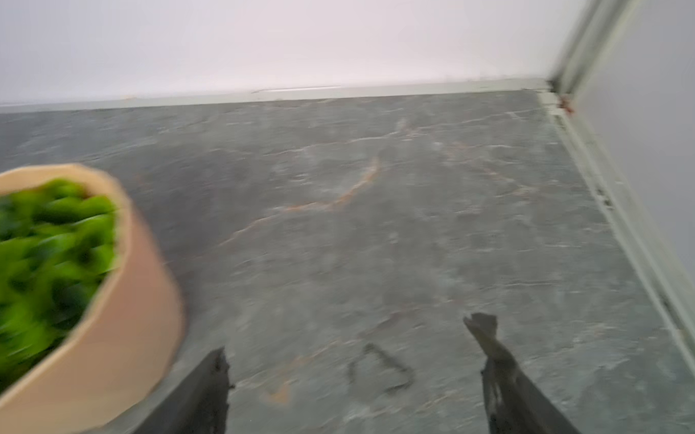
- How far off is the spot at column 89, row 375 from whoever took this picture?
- 19.0 centimetres
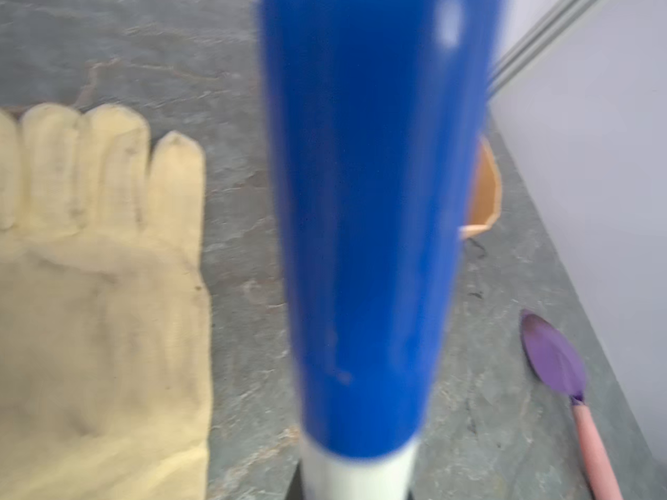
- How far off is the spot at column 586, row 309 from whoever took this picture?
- 57.1 centimetres
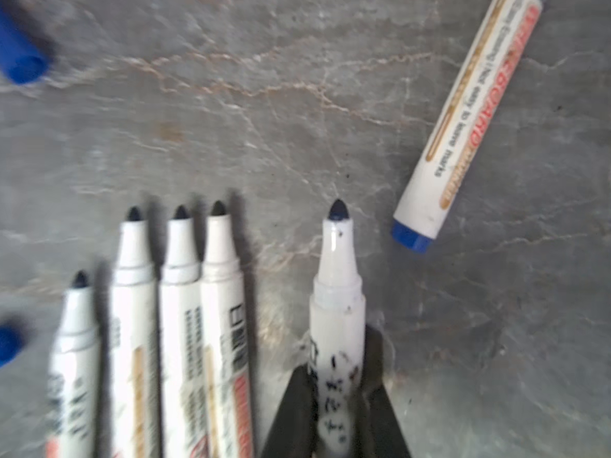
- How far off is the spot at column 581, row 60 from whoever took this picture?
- 9.7 centimetres
